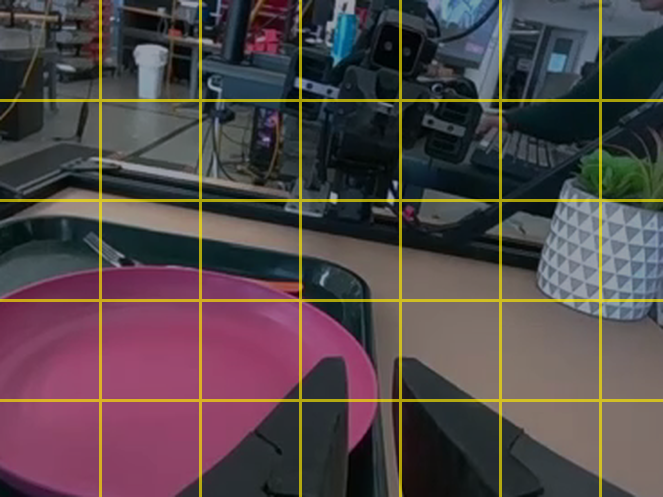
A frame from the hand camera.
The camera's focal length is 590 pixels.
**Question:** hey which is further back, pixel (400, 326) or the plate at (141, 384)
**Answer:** pixel (400, 326)

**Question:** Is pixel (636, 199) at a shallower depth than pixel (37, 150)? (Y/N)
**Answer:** Y

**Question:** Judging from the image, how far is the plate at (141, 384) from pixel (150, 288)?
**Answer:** 0.102 metres

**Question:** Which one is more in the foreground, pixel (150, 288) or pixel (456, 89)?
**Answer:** pixel (150, 288)

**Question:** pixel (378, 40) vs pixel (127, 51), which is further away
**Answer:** pixel (127, 51)

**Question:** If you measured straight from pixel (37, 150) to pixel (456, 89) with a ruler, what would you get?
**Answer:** 4.256 metres

